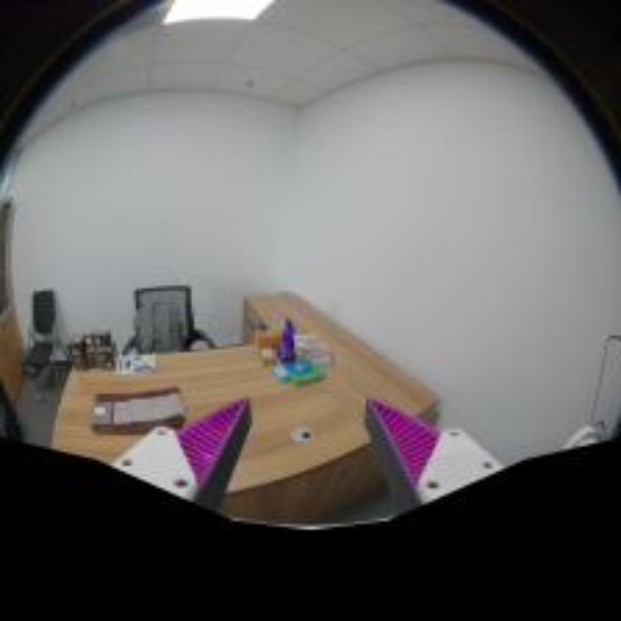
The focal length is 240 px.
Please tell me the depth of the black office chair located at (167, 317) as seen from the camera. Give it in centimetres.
130 cm
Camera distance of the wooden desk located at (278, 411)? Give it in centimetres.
79 cm
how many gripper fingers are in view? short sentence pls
There are two gripper fingers in view.
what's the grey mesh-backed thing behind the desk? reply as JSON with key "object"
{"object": "office chair"}
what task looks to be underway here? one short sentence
The open gripper is facing a desk with several items on it, but the exact task isn't clear yet.
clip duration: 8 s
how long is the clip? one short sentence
The clip is 8 s long.
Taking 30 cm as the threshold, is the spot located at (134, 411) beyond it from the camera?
Yes
